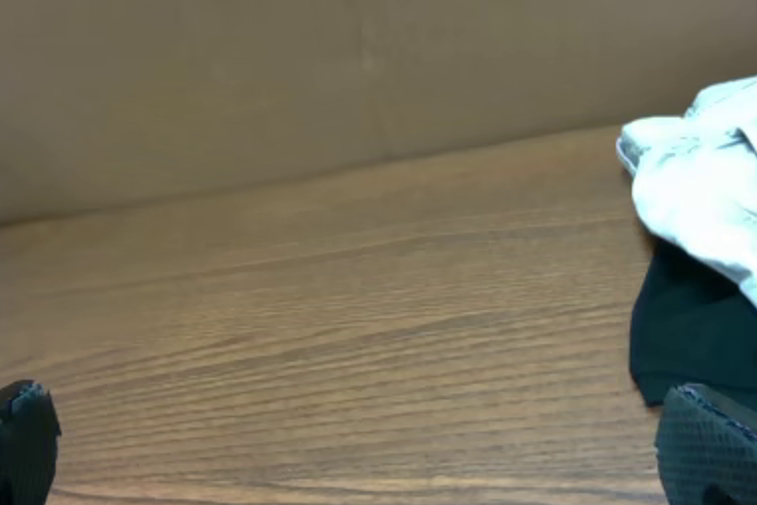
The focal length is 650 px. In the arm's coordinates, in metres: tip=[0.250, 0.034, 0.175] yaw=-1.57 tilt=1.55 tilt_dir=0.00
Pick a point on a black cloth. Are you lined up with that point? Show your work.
Black cloth: at (704, 336)
Where the gripper would land if lowered straight down: below the image
Offset right in the image ≈ 0.133 m
Offset up in the image ≈ 0.186 m
Image right, in the arm's axes = (cos(yaw), sin(yaw)) = (cos(-1.57), sin(-1.57)) = (0.001, -1.000)
Image up, in the arm's axes = (-sin(yaw), cos(yaw)) = (1.000, 0.001)
Move = offset right × image right + offset up × image up = 0.133 × (0.001, -1.000) + 0.186 × (1.000, 0.001) = (0.186, -0.133) m
Target = tip + move = (0.250, 0.034) + (0.186, -0.133) = (0.436, -0.099) m
Distance to move = √(0.186² + (-0.133)²) = 0.229 m
Lined up (within 0.02 m)? 0.229 ≥ 0.02, so no
